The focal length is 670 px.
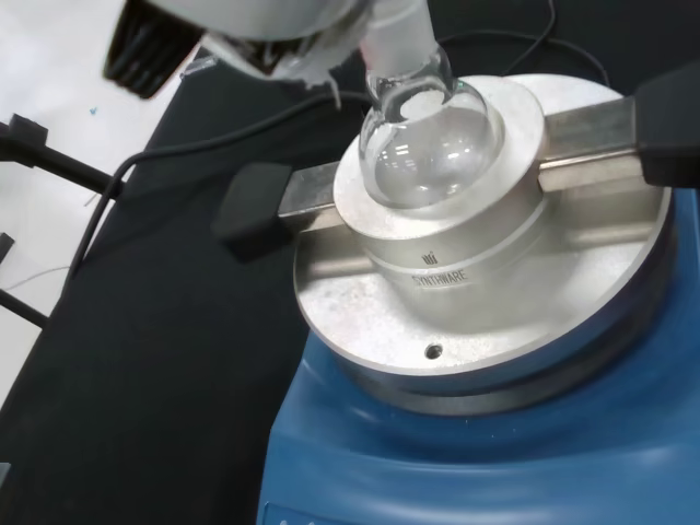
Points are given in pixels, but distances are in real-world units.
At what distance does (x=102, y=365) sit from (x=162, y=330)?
47 mm

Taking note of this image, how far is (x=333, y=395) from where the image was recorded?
26.9cm

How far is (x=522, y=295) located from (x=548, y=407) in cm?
3.9

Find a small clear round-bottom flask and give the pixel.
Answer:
(423, 148)

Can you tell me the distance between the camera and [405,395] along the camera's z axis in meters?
0.241

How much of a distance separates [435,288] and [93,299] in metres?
0.345

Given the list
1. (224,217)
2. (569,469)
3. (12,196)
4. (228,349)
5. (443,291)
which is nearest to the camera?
(569,469)

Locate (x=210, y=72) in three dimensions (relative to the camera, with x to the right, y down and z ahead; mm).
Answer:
(-138, -185, 651)

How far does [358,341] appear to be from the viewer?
9.42 inches

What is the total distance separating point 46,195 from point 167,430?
2224mm

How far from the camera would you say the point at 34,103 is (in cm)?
242.8

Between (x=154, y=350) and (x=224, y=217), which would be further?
(x=154, y=350)

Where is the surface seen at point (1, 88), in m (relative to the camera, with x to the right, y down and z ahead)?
(-1.368, -0.685, 2.626)

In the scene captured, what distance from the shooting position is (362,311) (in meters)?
0.248

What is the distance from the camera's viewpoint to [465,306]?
227 millimetres

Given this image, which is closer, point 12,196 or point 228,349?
point 228,349

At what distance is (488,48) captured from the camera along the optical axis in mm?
471

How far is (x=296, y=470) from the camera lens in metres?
0.255
